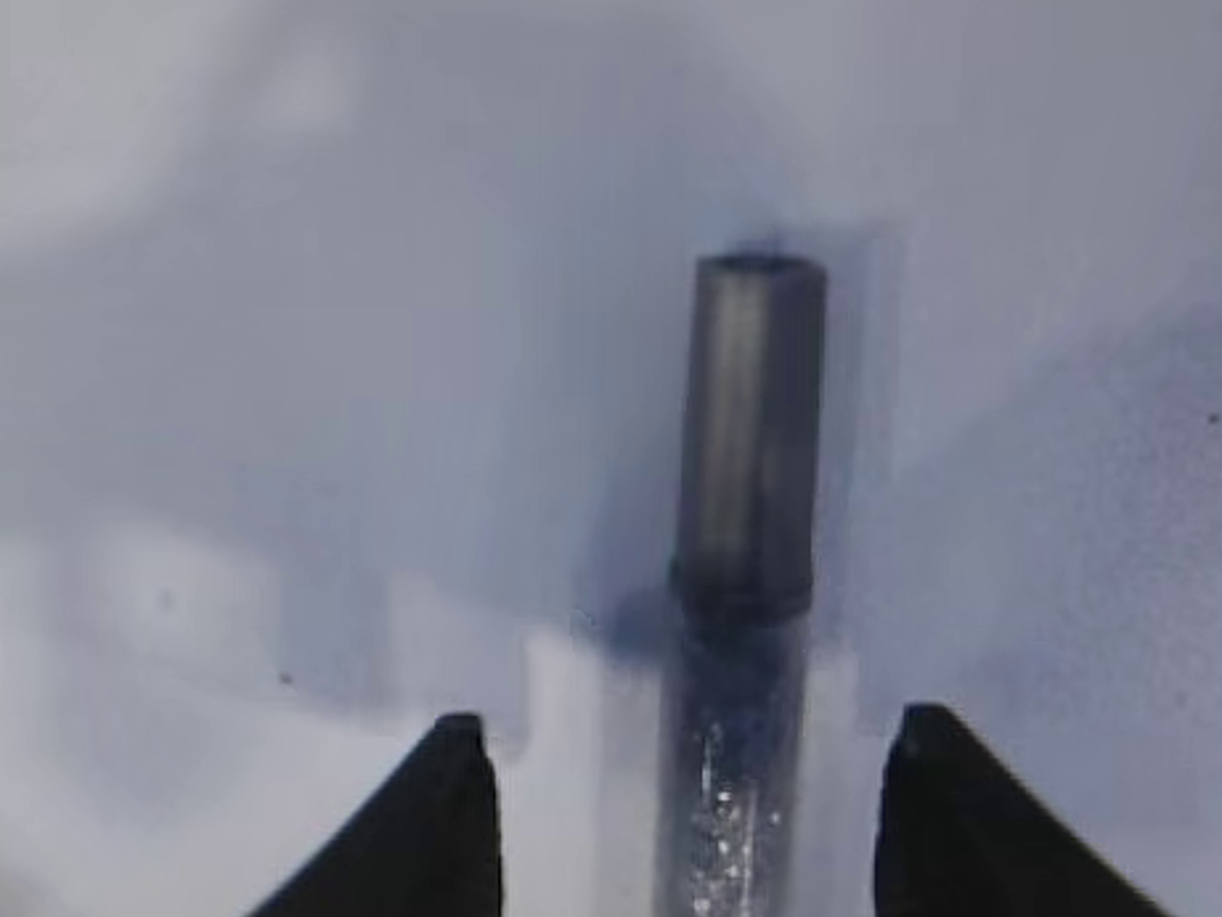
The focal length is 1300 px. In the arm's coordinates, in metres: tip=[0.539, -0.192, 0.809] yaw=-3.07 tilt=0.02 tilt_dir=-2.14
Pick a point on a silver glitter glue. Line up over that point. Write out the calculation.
Silver glitter glue: pixel (738, 685)
Spot straight below the gripper: (681, 724)
Gap right in the picture ≈ 0.005 m
Gap up in the picture ≈ 0.005 m
Picture right, in the arm's axes = (cos(yaw), sin(yaw)) = (cos(-3.07), sin(-3.07)) = (-0.997, -0.072)
Picture up, in the arm's axes = (-sin(yaw), cos(yaw)) = (0.072, -0.997)
Move = gap right × picture right + gap up × picture up = 0.005 × (-0.997, -0.072) + 0.005 × (0.072, -0.997) = (-0.005, -0.005) m
Goal = tip + move = (0.539, -0.192) + (-0.005, -0.005) = (0.534, -0.197) m
Distance to move = √((-0.005)² + (-0.005)²) = 0.007 m
Lined up already (within 0.02 m)? 0.007 < 0.02, so yes
